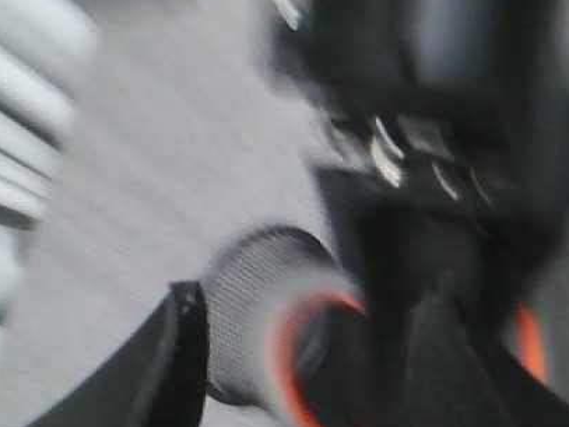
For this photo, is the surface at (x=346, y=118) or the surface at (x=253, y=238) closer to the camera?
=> the surface at (x=346, y=118)
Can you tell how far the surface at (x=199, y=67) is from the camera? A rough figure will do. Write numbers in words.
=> sixty-five centimetres
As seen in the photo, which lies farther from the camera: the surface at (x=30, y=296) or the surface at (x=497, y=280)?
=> the surface at (x=30, y=296)
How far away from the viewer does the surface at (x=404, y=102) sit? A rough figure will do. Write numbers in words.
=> sixteen centimetres
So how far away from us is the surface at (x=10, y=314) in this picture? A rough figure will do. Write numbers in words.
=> sixty-three centimetres
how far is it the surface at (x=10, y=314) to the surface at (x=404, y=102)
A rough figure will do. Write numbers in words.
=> fifty-six centimetres
